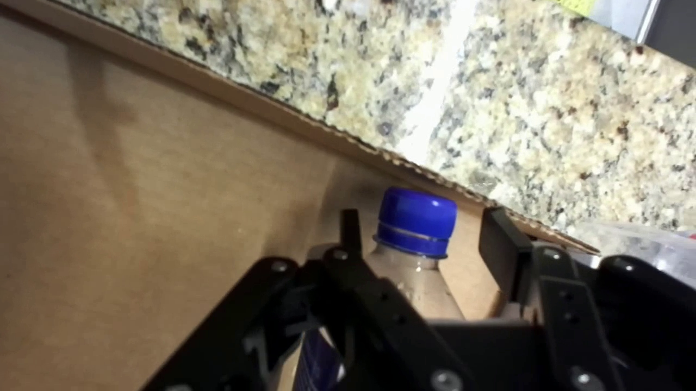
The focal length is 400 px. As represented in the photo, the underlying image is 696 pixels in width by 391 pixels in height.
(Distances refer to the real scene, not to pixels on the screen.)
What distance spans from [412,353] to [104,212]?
0.146 metres

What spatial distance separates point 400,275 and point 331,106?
8.1cm

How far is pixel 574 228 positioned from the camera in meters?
0.226

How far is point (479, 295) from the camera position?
0.703 ft

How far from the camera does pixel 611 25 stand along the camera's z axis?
36.6cm

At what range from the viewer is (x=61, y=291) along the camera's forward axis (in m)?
0.165

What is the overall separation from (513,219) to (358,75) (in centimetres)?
9.4

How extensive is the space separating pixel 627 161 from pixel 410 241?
0.155 m

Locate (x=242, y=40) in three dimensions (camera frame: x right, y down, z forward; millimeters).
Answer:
(-46, -66, 168)

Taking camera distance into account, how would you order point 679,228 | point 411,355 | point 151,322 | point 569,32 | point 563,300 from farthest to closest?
point 679,228, point 569,32, point 151,322, point 563,300, point 411,355

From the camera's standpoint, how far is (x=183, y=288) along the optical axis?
17.6cm

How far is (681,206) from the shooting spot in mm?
243

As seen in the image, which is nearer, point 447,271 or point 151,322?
point 151,322

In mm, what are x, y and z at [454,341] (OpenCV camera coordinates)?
(23, 33, 90)

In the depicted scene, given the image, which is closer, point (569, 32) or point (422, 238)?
point (422, 238)

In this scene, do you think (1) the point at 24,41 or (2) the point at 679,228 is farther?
(2) the point at 679,228

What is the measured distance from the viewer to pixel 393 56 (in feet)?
0.606

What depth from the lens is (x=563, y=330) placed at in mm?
86

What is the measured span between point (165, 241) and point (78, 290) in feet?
0.130

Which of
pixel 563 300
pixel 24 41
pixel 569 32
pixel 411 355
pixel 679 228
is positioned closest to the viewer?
pixel 411 355

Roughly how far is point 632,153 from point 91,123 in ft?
0.896

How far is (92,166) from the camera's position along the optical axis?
16.1 cm

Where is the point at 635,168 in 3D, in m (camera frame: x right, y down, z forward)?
(0.164, -0.016, 0.230)
